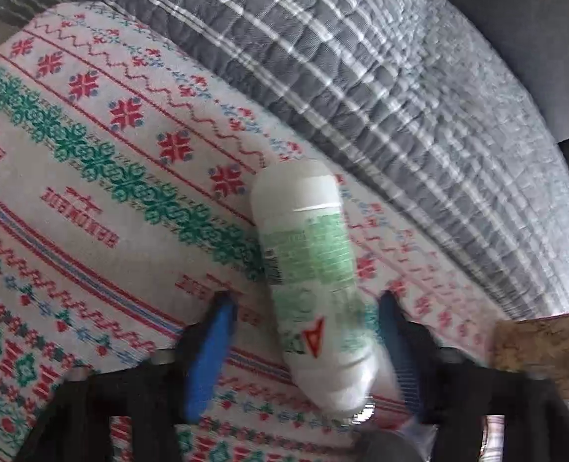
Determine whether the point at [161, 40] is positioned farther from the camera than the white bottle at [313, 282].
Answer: Yes.
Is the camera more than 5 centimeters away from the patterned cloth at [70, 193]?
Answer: Yes.
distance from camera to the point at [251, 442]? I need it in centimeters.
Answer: 11.8
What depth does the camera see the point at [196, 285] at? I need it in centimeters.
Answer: 12.7
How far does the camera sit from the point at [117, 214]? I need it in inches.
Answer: 4.5
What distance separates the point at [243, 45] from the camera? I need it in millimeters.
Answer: 152
